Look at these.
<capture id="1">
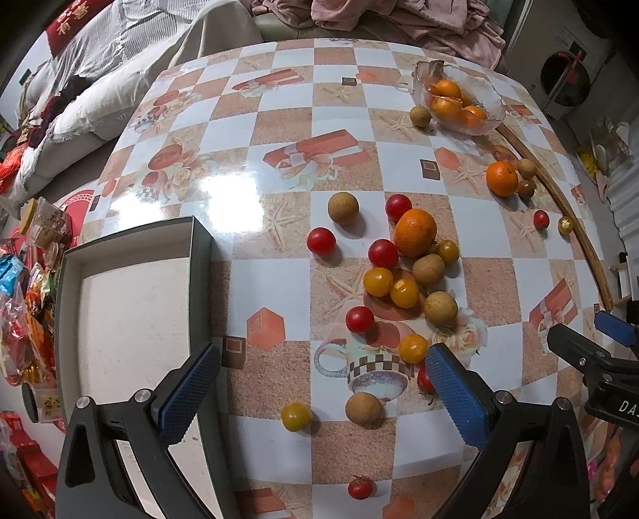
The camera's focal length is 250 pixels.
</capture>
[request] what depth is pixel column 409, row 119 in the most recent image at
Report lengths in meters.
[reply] 0.24 meters
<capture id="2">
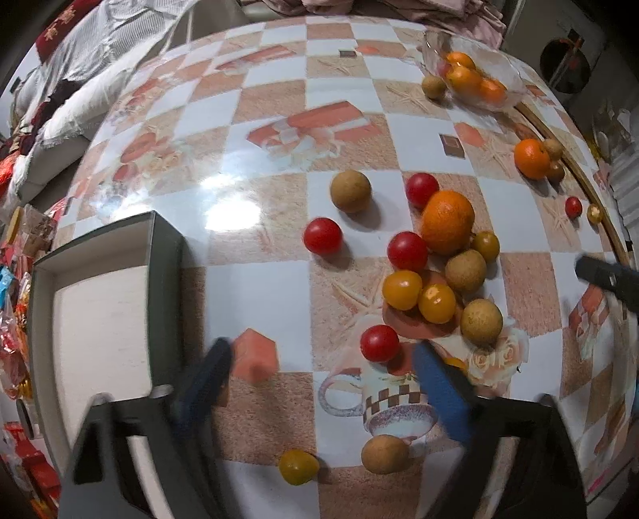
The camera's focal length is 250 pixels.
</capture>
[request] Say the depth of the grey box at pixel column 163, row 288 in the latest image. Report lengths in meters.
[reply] 0.12 meters
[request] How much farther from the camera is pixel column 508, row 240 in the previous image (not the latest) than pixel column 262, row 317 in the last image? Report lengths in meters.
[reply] 0.06 meters
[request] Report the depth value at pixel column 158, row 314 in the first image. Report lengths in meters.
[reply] 0.18 meters
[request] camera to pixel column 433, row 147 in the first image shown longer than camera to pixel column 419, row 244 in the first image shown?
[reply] yes
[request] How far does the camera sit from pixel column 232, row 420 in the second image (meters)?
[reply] 0.12 meters
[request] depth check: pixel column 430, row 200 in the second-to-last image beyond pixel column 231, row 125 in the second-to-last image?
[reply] no
